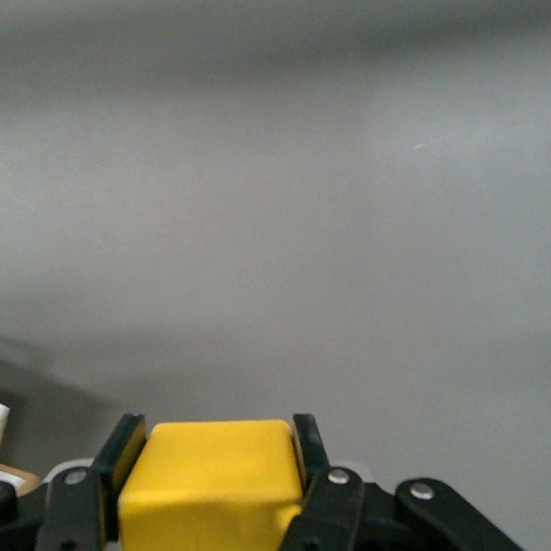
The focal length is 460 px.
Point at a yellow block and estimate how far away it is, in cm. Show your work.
Position in the image: (210, 495)
Opposite edges: (122, 491), (301, 491)
Size in pixels = 301 - 122 = 179 px
Real size ~ 4.8 cm
Depth = focal length * real size / size in pixels = 460 * 4.8 / 179 = 12.3 cm
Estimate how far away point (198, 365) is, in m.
0.576
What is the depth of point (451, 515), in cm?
9.8
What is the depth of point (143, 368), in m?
0.586
